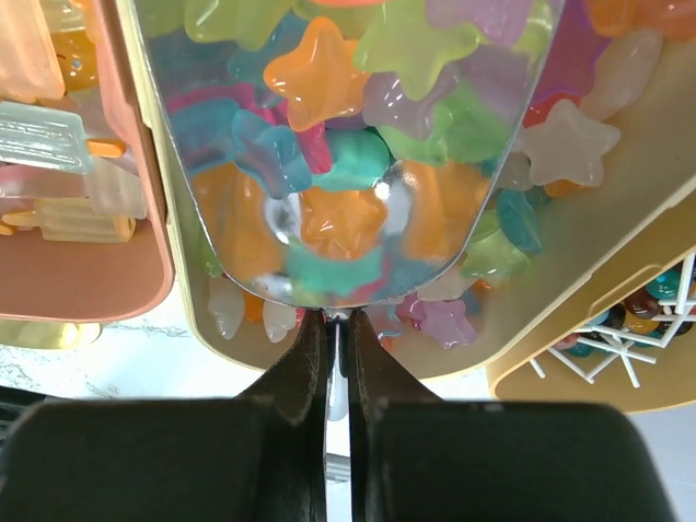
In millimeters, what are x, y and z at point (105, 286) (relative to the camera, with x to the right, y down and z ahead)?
(-75, 8, 131)

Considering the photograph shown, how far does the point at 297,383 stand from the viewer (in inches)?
3.36

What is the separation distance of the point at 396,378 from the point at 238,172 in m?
0.055

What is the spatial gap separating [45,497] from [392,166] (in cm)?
8.0

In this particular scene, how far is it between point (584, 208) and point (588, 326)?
0.308 ft

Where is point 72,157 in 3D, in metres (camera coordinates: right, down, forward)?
(-0.069, -0.026, 0.106)

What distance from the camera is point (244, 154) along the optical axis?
91 mm

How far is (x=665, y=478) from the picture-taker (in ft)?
1.047

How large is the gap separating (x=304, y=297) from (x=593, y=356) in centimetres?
16.1

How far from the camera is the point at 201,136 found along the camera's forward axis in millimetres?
85

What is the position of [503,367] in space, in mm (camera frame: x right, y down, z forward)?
(56, 38, 154)

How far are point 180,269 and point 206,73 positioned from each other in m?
0.054

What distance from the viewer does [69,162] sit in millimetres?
106

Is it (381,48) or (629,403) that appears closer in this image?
(381,48)

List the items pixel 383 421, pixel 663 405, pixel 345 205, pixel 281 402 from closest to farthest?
pixel 383 421 → pixel 281 402 → pixel 345 205 → pixel 663 405

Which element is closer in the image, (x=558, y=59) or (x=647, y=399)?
(x=558, y=59)

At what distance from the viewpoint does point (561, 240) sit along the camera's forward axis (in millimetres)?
110

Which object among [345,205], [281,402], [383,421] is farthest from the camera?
[345,205]

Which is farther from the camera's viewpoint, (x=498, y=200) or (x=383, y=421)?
(x=498, y=200)

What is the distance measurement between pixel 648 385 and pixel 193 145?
0.704ft

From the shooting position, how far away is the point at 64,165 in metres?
0.106

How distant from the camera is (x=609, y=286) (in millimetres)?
114

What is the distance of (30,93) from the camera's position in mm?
93
